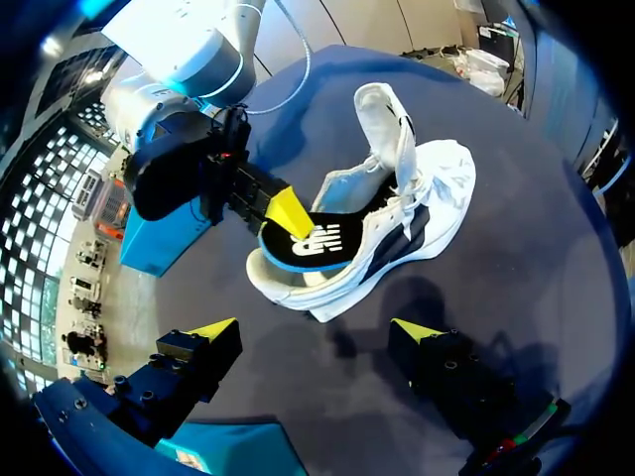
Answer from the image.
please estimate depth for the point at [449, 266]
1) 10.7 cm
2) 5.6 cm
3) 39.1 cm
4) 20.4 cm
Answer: 4)
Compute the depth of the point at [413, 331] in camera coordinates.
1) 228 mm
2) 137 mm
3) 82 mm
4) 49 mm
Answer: 3)
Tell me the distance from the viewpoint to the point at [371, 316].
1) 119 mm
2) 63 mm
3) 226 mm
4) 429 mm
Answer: 3)
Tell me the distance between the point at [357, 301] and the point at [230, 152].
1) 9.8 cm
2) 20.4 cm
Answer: 2)
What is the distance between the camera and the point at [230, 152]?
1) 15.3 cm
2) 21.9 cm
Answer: 1)
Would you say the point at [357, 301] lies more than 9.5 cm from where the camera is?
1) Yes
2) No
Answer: 1)
